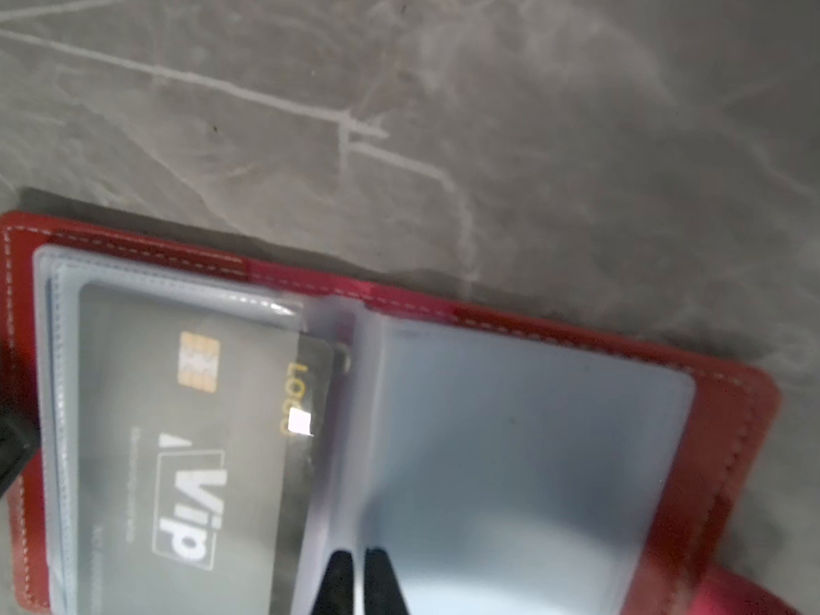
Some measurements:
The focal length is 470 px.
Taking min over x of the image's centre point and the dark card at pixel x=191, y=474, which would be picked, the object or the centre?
the object
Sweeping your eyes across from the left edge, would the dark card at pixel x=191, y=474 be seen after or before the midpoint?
before
